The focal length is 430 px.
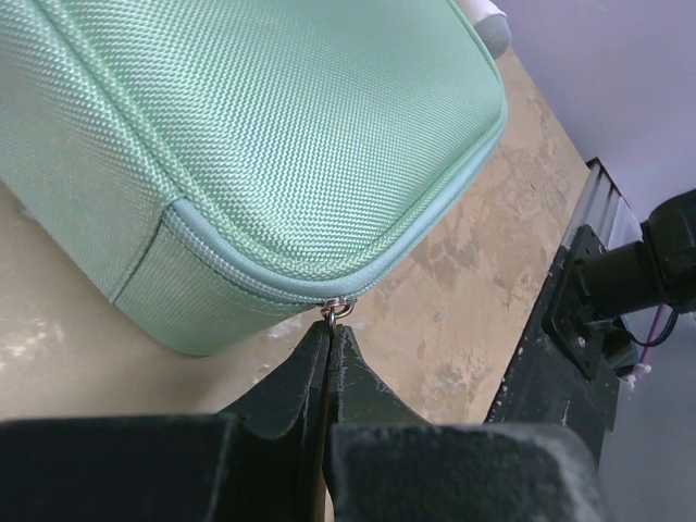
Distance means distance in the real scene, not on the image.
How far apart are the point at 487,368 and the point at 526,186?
0.238m

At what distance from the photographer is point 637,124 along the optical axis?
579 mm

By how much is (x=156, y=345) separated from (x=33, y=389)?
0.042m

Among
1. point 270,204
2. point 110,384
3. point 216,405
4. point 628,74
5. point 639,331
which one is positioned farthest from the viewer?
point 628,74

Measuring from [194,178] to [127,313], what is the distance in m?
0.075

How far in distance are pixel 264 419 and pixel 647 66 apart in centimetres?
67.2

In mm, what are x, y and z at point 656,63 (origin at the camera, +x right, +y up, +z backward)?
(384, 256, -534)

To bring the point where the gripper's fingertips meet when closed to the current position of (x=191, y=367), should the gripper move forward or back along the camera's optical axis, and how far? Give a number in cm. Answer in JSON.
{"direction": "forward", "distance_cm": 3.0}

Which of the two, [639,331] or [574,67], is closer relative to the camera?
[639,331]

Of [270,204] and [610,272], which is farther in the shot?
[610,272]

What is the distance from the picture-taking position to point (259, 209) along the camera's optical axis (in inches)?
4.47

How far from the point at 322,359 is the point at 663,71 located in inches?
25.38

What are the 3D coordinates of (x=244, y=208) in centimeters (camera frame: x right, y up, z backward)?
(-2.9, 1.5, -11.2)

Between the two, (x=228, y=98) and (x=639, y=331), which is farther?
(x=639, y=331)

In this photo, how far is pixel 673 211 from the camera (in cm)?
34.5

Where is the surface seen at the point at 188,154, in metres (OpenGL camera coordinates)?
(-0.043, 0.028, -0.109)

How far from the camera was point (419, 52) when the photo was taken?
178 millimetres

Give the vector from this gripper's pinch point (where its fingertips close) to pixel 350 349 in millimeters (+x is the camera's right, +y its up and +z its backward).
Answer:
(7, 1, 32)

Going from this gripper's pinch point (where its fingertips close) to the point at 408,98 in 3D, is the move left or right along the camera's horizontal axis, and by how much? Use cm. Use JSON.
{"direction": "right", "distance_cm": 2.9}

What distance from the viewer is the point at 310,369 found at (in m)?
0.101

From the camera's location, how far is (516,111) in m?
0.516

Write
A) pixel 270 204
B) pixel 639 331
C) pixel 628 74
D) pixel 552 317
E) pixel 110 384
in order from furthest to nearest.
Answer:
pixel 628 74 > pixel 639 331 > pixel 552 317 > pixel 110 384 > pixel 270 204

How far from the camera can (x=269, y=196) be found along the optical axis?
116mm

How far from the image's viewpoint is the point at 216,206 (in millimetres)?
110

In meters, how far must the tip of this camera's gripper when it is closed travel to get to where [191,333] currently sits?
0.050

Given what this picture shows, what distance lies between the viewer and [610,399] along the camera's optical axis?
38.4cm

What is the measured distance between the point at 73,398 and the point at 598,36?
0.671 meters
